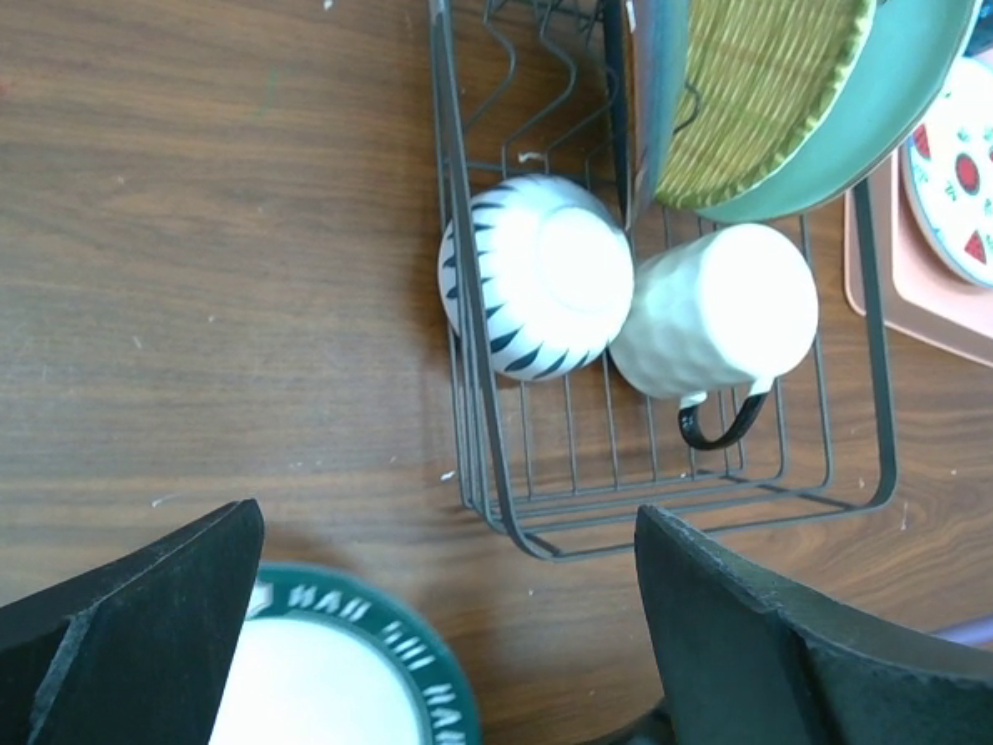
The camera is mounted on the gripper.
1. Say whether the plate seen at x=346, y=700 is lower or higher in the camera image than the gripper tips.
Lower
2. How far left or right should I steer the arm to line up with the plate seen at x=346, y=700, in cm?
5.5 cm to the left
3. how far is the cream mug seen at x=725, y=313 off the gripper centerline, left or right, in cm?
13.3 cm to the right
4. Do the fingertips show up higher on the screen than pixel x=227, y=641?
Yes
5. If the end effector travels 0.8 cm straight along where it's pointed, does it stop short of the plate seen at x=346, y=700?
Yes
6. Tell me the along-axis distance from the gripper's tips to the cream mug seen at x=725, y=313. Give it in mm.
Approximately 173 mm
